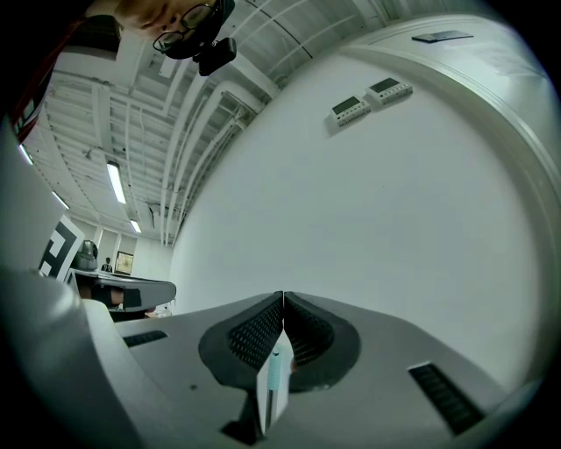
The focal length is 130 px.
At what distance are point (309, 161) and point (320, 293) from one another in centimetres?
28.5

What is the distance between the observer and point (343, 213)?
0.695ft

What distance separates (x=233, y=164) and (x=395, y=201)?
86.9cm

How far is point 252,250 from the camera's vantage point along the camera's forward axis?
0.362 m

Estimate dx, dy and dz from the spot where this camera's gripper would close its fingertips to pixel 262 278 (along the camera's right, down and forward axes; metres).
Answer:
(-0.041, 0.075, 0.197)

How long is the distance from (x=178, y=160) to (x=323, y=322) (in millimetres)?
1845

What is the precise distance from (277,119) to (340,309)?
72.5 centimetres

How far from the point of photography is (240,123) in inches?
34.33

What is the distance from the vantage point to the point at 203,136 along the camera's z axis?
48.96 inches

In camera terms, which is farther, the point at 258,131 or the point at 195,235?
the point at 195,235

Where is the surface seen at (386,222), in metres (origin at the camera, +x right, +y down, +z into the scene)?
(0.146, -0.004, 0.160)

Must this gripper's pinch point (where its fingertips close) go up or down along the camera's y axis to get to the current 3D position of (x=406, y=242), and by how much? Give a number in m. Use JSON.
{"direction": "up", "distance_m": 0.030}

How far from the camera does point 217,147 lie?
4.145 ft

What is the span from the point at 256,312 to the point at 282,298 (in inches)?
1.29

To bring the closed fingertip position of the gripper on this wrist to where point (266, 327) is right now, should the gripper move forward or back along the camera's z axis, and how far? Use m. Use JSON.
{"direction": "back", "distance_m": 0.031}

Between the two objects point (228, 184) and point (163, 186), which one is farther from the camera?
point (163, 186)

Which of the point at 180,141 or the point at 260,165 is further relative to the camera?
the point at 180,141

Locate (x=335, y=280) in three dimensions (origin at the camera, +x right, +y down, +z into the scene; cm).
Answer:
(8.1, 8.5, 18.9)

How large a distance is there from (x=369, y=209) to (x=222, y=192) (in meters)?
0.796

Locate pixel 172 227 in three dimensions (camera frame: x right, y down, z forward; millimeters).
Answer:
(-2646, 61, 2645)

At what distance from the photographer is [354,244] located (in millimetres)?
185

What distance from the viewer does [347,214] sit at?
8.09 inches

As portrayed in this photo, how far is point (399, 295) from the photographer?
0.123 metres

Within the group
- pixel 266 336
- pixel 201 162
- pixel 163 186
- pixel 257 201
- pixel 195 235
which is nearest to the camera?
pixel 266 336

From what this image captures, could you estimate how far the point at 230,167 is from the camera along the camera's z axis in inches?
31.73

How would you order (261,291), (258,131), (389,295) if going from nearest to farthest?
(389,295) → (261,291) → (258,131)

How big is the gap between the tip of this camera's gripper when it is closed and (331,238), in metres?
0.143
